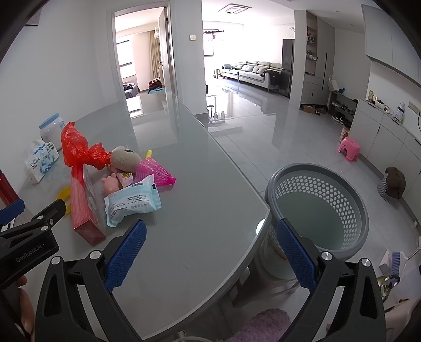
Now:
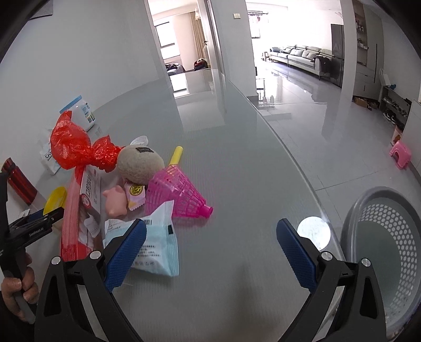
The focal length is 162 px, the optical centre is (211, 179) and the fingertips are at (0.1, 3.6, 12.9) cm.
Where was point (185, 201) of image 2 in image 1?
[160, 175]
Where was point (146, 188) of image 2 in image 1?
[133, 173]
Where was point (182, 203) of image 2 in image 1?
[158, 176]
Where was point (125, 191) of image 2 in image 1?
[117, 177]
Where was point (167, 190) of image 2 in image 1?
[149, 169]
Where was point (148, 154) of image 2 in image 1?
[132, 153]
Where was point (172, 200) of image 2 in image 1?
[152, 174]
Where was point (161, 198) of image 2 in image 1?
[145, 174]
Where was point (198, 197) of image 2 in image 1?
[166, 172]
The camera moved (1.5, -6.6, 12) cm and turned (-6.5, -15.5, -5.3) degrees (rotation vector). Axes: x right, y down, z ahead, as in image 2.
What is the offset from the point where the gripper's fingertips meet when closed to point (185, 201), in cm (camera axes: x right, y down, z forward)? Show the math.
Match in image 1: (160, 175)
Lens distortion: small
Corrected for the turn = (160, 175) rotated by (6.5, 15.5, 5.3) degrees = (207, 154)
Parallax in y = 154 - 201 = -47 px
Pixels from centre = 154 - 179 = -25 px
Depth = (focal length · move down - pixels from centre · move ahead) / parallax = (162 · (-6.6) - (-25) · 12) / (-47) = (-1069.2 - (-300)) / (-47) = -769.2 / (-47) = 16.4 cm
Right of the camera = (x - centre x) · depth / focal length = (185 - 211) · 16.4 / 162 = -2.6 cm
Down from the camera = (y - centre y) · depth / focal length = (201 - 179) · 16.4 / 162 = 2.2 cm
Offset = (right, down, depth) - fingertips = (-2.6, 2.2, 16.4) - (0.1, 3.6, 12.9) = (-2.7, -1.4, 3.5) cm
Would the fingertips close on that exact spot? no
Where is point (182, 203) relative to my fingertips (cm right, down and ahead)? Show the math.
Match in image 1: (158, 176)
Lens distortion: small
Corrected for the turn = (158, 176) rotated by (6.5, 15.5, 5.3) degrees = (205, 155)
Parallax in y = 155 - 203 = -48 px
Pixels from centre = 155 - 179 = -24 px
Depth = (focal length · move down - pixels from centre · move ahead) / parallax = (162 · (-6.6) - (-24) · 12) / (-48) = (-1069.2 - (-288)) / (-48) = -781.2 / (-48) = 16.3 cm
Right of the camera = (x - centre x) · depth / focal length = (182 - 211) · 16.3 / 162 = -2.9 cm
Down from the camera = (y - centre y) · depth / focal length = (203 - 179) · 16.3 / 162 = 2.4 cm
Offset = (right, down, depth) - fingertips = (-2.9, 2.4, 16.3) - (0.1, 3.6, 12.9) = (-3.0, -1.2, 3.4) cm
Would the fingertips close on that exact spot? no
